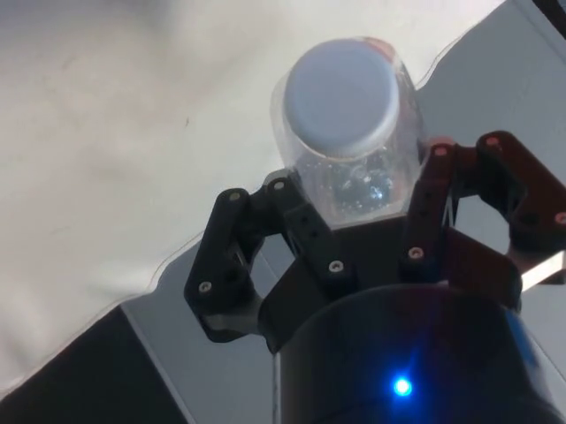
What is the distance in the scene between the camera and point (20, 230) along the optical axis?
15.11 inches

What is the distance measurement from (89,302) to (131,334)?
0.761m

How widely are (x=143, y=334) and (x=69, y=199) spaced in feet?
3.489

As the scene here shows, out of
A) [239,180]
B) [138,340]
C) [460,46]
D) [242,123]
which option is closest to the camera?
[242,123]

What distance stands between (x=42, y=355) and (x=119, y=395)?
54.1cm

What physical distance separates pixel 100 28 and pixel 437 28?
378 millimetres

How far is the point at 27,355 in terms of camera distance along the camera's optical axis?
672mm

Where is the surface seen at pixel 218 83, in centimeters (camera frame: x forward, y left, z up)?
(36.7, 4.5, 9.4)

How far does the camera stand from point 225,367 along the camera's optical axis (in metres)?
1.320

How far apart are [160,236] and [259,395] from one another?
0.824 metres

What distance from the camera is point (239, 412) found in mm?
1309

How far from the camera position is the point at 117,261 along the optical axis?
56.8cm

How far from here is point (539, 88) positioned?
1.078m

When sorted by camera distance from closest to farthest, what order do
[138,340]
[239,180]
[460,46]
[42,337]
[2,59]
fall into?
[2,59]
[239,180]
[42,337]
[460,46]
[138,340]

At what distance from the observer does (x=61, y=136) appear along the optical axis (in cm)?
31.4

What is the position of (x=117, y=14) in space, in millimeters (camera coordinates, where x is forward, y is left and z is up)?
(254, 79, 97)

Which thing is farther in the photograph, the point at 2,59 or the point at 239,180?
the point at 239,180

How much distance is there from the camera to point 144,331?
4.537 ft

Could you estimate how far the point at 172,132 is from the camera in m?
0.390

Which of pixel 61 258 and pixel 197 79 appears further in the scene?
pixel 61 258

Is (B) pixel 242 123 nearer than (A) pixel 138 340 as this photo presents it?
Yes

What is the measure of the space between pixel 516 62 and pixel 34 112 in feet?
3.404

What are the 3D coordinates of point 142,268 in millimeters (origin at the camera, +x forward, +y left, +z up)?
(637, 168, -55)
